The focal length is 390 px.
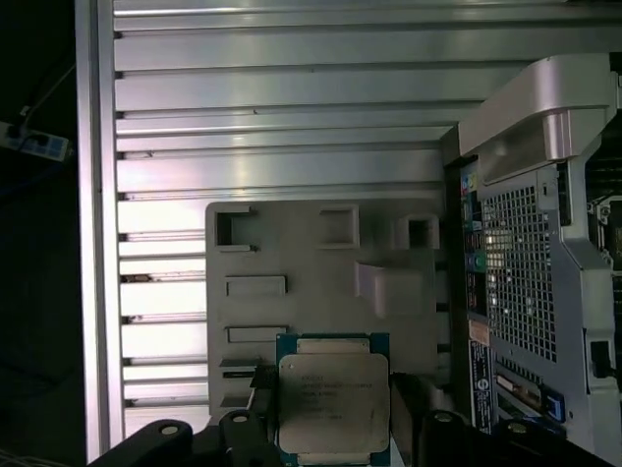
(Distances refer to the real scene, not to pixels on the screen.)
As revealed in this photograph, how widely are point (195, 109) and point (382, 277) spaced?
25.9 centimetres

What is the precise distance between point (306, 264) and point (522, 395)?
20.2 cm

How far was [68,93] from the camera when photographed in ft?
3.842

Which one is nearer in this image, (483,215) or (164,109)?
(483,215)

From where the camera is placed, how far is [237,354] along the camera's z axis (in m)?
0.363

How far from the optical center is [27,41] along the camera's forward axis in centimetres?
118.2

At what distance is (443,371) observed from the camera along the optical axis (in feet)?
1.218

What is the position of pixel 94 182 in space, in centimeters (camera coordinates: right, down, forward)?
(-20.8, -4.9, 37.3)

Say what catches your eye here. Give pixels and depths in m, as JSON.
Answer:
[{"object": "cpu", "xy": [333, 401], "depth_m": 0.149}, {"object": "case", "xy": [528, 283], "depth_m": 0.263}, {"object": "grey tray", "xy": [321, 283], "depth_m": 0.368}]

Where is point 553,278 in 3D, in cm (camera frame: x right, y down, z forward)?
(14.6, 2.7, 23.3)

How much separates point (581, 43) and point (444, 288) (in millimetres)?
280

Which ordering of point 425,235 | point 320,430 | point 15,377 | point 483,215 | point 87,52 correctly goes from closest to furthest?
point 320,430 → point 483,215 → point 425,235 → point 87,52 → point 15,377

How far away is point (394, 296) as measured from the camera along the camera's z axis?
0.756 feet

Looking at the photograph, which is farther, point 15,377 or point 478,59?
point 15,377

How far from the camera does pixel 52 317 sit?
1.152m

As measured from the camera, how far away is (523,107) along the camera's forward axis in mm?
231

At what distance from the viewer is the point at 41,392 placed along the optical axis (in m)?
1.147

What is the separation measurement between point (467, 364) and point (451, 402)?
0.043m
